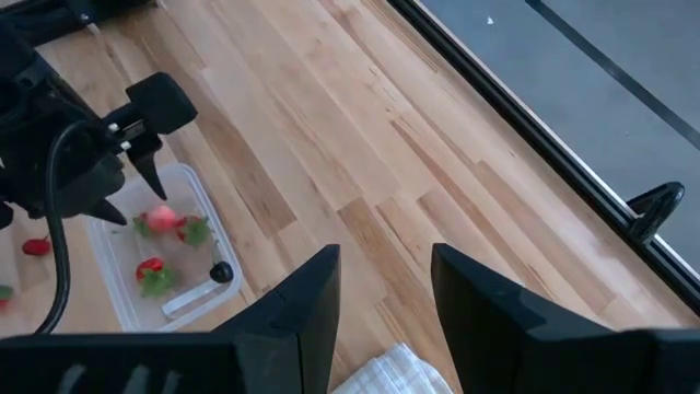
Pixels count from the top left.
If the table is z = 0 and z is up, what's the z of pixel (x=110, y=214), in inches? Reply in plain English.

It's 4.1 inches up.

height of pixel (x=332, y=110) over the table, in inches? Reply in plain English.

Its height is 0.0 inches.

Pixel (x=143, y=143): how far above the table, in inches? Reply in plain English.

It's 6.1 inches up.

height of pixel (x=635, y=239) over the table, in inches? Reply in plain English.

Its height is 0.6 inches.

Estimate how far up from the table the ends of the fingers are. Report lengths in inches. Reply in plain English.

The tips are 12.4 inches up.

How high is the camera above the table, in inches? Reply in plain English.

It's 16.6 inches up.

